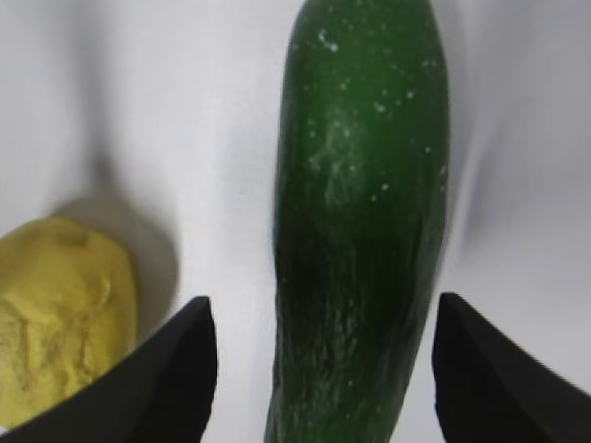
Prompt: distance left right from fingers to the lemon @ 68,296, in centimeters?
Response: That's 6 centimeters to the left.

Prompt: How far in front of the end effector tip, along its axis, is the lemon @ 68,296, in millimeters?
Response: 10 millimeters in the pointing direction.

